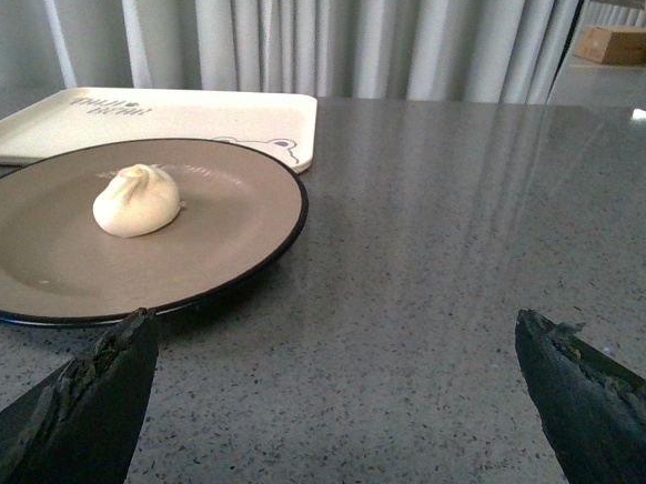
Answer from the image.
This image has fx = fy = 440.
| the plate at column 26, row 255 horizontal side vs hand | left |
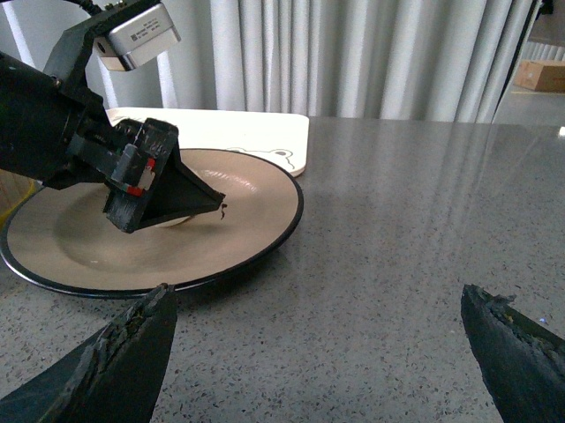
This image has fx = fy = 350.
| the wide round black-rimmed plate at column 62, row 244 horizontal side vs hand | left |
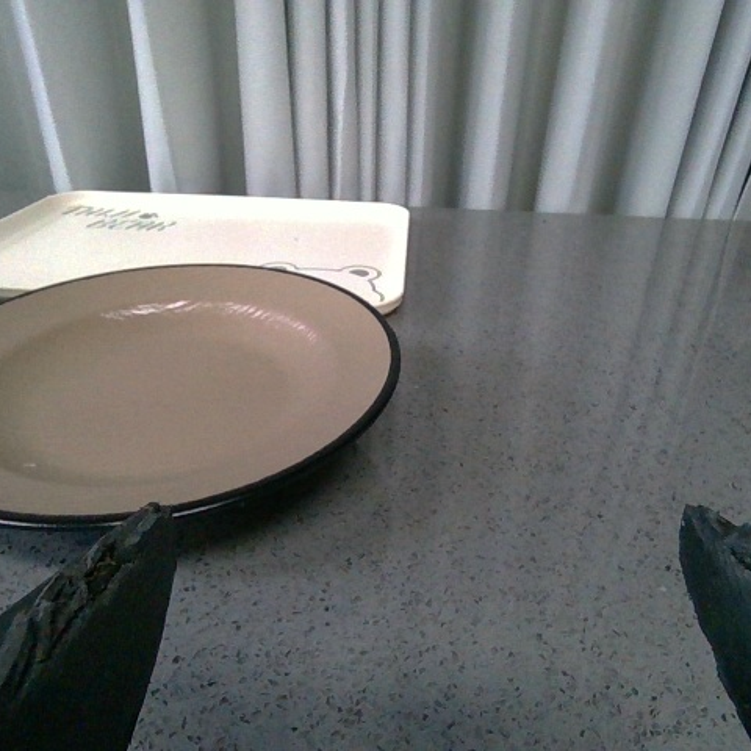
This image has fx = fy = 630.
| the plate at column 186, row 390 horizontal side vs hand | left |
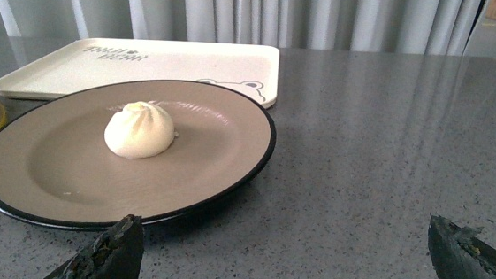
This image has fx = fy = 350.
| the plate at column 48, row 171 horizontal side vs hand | left |
